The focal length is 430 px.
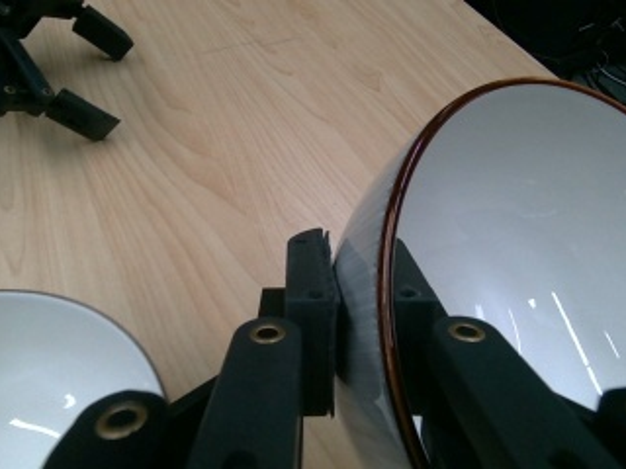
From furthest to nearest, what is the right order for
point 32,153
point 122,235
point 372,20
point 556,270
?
point 372,20 → point 32,153 → point 122,235 → point 556,270

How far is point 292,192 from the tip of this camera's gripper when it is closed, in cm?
18.6

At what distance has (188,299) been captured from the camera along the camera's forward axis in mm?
241

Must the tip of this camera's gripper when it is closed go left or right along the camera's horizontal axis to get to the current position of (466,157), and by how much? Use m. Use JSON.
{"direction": "right", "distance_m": 0.042}

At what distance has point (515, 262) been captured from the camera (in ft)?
0.543

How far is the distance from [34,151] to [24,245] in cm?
7.7

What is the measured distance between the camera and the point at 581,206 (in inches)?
5.82

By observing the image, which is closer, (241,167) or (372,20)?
(241,167)

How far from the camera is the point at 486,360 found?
61 mm

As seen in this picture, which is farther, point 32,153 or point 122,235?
point 32,153

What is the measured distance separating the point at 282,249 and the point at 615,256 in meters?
0.173

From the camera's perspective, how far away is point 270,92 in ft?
1.150

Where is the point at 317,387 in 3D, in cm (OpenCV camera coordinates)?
(0.1, 2.8, 7.8)

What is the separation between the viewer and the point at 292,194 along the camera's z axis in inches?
11.55

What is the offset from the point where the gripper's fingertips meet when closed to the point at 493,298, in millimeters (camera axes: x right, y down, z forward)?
(64, 19, 56)

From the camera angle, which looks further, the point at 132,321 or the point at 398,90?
the point at 398,90

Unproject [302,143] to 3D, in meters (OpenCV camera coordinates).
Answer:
(-0.008, -0.069, 0.321)

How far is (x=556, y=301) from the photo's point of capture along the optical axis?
0.163m

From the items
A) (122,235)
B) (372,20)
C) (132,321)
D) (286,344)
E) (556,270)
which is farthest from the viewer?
(372,20)

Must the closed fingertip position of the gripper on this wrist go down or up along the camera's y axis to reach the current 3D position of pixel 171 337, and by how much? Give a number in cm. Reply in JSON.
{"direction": "down", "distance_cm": 4.9}

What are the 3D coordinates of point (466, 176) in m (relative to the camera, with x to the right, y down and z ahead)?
(0.053, -0.020, 0.147)

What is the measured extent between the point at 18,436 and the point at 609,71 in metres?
2.192

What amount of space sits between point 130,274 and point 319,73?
0.237 meters

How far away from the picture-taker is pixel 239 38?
1.272ft

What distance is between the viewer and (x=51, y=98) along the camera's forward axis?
257 mm

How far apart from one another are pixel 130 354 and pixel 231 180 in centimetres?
16.6

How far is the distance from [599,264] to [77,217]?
0.272 meters
